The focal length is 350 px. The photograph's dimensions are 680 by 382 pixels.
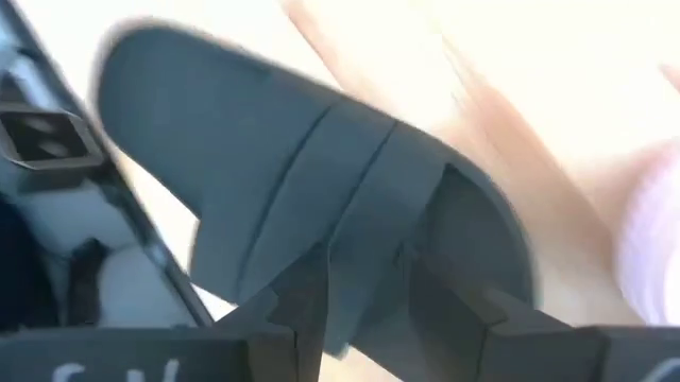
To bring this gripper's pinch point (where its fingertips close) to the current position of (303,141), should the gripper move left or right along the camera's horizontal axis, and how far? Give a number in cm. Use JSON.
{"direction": "left", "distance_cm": 2.2}

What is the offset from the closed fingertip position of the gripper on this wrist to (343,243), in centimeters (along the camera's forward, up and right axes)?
(0.3, 0.2, -0.8)

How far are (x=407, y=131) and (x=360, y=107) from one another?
19 mm

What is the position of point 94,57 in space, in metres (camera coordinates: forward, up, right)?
(0.232, 0.093, -0.167)

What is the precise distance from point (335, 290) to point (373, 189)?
0.036 metres

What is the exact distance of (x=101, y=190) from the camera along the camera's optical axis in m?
0.219

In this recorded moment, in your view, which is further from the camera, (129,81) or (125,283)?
(125,283)

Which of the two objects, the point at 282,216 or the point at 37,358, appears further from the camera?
the point at 282,216

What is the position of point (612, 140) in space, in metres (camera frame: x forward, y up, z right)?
(0.128, 0.020, 0.105)

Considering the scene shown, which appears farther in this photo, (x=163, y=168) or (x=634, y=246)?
(x=163, y=168)

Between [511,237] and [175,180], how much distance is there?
0.486 ft

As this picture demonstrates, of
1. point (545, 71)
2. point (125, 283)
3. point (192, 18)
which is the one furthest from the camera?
point (125, 283)

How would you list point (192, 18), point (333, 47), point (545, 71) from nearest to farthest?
1. point (545, 71)
2. point (333, 47)
3. point (192, 18)

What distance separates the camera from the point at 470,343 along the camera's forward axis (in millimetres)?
65

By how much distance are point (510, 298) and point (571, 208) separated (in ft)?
0.303

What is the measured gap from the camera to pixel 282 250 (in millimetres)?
118

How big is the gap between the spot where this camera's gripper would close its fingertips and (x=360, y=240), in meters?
0.005

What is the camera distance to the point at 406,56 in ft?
0.504

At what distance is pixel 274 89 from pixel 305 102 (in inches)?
0.69

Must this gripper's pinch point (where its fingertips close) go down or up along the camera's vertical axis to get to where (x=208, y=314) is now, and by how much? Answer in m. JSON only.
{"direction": "down", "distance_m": 0.059}

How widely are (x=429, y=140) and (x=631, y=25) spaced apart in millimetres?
85

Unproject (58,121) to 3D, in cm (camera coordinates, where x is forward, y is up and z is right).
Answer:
(21.9, 4.6, -18.0)

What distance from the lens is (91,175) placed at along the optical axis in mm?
213

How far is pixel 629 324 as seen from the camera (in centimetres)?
13.5

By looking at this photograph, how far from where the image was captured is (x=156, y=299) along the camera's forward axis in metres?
0.230

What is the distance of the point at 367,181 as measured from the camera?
11.2 centimetres

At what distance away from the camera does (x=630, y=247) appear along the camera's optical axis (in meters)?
0.122
